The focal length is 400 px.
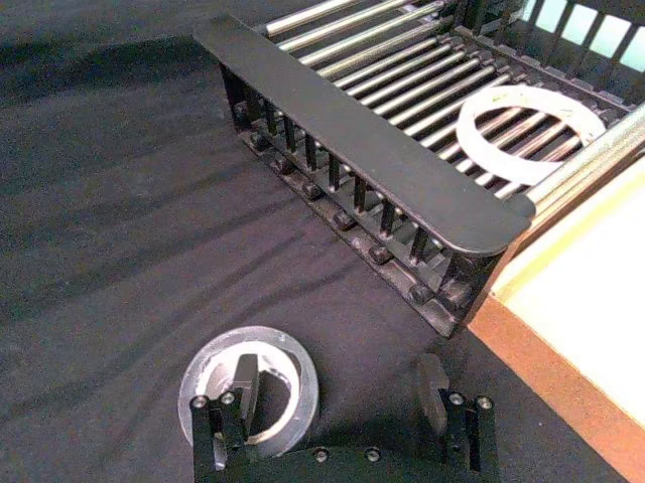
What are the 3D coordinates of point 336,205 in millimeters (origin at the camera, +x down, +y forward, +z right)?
(-27, 256, 7)

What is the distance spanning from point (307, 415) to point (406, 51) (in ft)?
1.06

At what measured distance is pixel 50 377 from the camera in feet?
0.65

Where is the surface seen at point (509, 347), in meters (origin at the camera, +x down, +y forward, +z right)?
(0.047, 0.184, 0.086)

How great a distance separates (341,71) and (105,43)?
266 mm

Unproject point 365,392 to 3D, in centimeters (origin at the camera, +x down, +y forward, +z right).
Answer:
(7.0, 18.9, 1.9)

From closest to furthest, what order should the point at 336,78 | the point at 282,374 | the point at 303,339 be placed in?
the point at 282,374, the point at 303,339, the point at 336,78

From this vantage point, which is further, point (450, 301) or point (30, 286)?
point (30, 286)

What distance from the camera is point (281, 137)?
27.0cm

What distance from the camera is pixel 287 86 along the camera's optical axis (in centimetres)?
19.2

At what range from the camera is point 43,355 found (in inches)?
8.10

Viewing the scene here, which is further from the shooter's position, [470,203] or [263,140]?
[263,140]

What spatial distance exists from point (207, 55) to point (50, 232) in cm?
23.1

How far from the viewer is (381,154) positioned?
0.523 feet

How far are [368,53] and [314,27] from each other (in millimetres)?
53

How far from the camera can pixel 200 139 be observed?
309mm

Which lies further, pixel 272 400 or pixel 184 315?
pixel 184 315

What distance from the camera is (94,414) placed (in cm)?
18.7

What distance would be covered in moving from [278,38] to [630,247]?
0.866ft

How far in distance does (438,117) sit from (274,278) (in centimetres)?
17.4

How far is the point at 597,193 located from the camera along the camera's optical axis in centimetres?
20.8

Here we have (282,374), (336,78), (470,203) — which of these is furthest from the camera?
(336,78)

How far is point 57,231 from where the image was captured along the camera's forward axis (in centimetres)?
25.7
